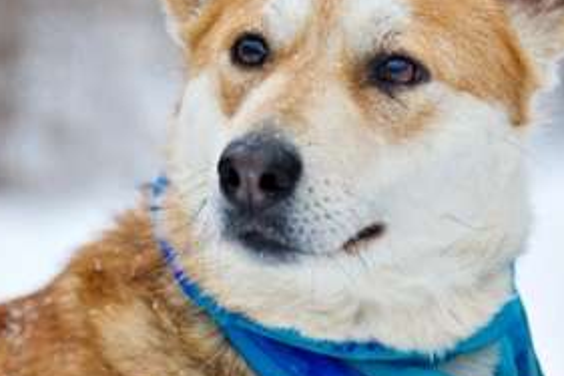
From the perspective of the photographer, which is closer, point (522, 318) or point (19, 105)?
point (522, 318)

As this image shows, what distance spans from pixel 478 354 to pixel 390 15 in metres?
0.85

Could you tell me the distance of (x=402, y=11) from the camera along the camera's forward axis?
2.44m

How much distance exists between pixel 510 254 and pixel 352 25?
0.67 m

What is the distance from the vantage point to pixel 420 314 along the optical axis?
2.27m

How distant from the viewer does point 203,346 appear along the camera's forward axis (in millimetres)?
2216

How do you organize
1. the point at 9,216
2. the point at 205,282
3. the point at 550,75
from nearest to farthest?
the point at 205,282
the point at 550,75
the point at 9,216

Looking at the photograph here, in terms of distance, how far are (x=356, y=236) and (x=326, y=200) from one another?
0.40 feet

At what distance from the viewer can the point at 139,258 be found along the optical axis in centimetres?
242

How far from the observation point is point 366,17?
2.43m

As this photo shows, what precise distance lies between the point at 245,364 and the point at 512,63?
41.8 inches

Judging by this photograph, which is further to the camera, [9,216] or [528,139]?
[9,216]

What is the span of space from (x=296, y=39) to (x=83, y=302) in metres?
0.82

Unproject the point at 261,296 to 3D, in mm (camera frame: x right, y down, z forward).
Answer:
(-45, 242, 2220)

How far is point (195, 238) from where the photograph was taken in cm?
228

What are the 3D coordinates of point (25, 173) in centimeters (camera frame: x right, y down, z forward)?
(-256, -14, 986)

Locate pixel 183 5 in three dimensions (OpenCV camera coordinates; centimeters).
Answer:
(-28, -51, 277)

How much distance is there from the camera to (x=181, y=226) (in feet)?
7.64

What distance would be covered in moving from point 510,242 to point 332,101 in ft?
1.82

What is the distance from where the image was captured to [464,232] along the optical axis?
91.0 inches

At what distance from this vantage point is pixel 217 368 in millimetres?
2193

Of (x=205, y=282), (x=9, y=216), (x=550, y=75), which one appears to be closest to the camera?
(x=205, y=282)

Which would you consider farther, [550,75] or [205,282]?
[550,75]
